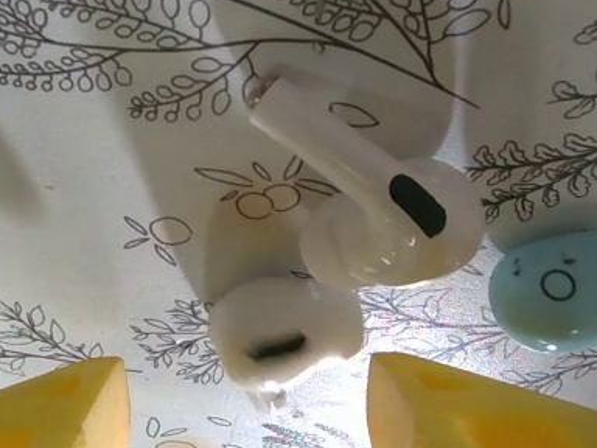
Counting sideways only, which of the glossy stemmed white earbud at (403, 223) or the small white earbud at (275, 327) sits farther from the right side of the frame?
the small white earbud
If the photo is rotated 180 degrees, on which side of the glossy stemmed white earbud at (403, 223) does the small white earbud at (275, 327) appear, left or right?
right
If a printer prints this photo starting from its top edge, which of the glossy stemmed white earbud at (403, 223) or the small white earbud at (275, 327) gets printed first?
the glossy stemmed white earbud
